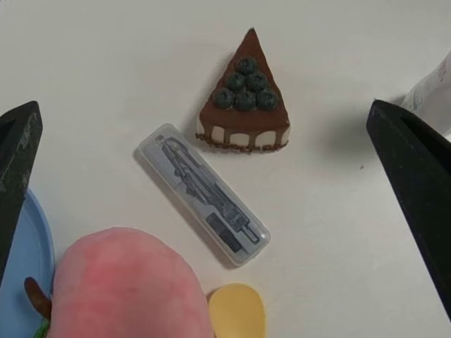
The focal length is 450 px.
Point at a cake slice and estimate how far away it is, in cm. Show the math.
Pixel: (242, 122)
Edge pixels: (220, 80), (288, 120)
Apparent size = sqrt((288 - 220)^2 + (120 - 80)^2) = 79 px
True size: about 6.0 cm
Distance from the camera = focal length * true size / apparent size = 450 * 6.0 / 79 = 34.2 cm
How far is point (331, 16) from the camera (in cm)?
40.5
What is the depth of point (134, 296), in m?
0.28
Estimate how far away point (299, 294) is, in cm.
32.8
